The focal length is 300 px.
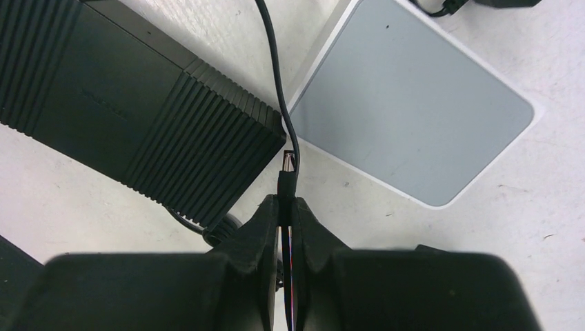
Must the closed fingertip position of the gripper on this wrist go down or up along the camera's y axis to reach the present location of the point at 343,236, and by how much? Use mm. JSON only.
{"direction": "down", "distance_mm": 29}

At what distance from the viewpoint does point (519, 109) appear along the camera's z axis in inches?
5.17

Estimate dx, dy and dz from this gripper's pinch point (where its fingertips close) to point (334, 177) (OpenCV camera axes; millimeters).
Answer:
(29, -11, 23)

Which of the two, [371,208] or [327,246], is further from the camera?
[371,208]

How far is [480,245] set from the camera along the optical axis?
0.206 meters

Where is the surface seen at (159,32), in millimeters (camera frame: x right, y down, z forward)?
(-55, -56, 125)

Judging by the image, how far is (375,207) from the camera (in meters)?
0.185

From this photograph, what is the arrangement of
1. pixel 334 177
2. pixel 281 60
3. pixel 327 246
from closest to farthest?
pixel 327 246 → pixel 281 60 → pixel 334 177

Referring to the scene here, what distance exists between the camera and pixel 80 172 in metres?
0.166

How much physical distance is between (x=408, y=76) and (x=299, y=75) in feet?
0.154

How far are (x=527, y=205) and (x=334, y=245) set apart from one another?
0.174 m

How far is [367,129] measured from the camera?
134 mm

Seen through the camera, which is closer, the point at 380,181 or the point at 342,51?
the point at 342,51

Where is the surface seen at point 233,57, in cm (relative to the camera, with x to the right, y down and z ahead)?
(-2.6, -5.0, 13.7)

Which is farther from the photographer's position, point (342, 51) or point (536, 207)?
point (536, 207)

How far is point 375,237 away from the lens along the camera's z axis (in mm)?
198

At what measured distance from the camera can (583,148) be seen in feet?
0.555

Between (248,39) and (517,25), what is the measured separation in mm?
122

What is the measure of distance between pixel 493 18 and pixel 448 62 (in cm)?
3.8

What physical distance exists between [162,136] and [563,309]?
33.7cm

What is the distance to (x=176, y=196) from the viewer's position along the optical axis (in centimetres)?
14.2

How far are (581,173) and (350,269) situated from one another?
221mm

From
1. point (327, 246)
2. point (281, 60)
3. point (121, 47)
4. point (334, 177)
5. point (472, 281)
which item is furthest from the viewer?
point (334, 177)

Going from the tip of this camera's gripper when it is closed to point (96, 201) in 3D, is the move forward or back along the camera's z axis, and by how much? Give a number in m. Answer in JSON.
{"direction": "forward", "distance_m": 0.027}

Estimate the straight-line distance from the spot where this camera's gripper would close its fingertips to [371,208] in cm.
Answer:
6.5

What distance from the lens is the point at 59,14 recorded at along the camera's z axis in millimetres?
103

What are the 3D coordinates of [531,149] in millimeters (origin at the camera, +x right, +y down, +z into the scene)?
(137, -9, 168)
